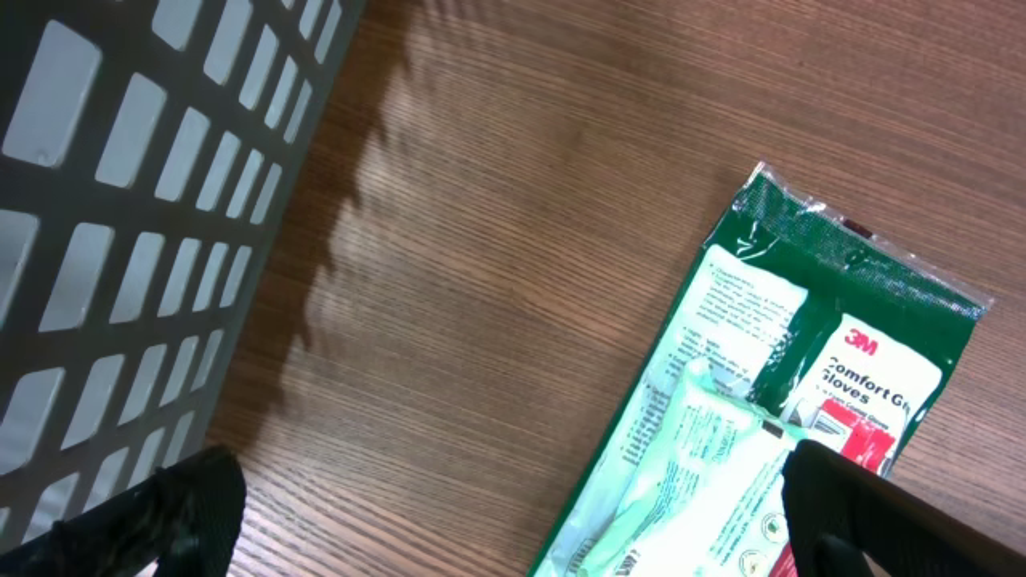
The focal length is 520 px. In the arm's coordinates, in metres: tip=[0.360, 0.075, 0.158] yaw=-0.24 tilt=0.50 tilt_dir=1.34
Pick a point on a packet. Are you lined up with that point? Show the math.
Packet: at (828, 322)
Spot straight below the gripper: (513, 370)
Error right in the image ≈ 0.153 m
Error up in the image ≈ 0.025 m
Image right, in the arm's axes = (cos(yaw), sin(yaw)) = (cos(-0.24), sin(-0.24)) = (0.971, -0.238)
Image up, in the arm's axes = (-sin(yaw), cos(yaw)) = (0.238, 0.971)
Move = error right × image right + error up × image up = 0.153 × (0.971, -0.238) + 0.025 × (0.238, 0.971) = (0.155, -0.012) m
New position = tip + move = (0.360, 0.075) + (0.155, -0.012) = (0.515, 0.063) m
Length of the move = √(0.155² + (-0.012)²) = 0.155 m
Lined up (within 0.02 m)? 0.155 ≥ 0.02, so no
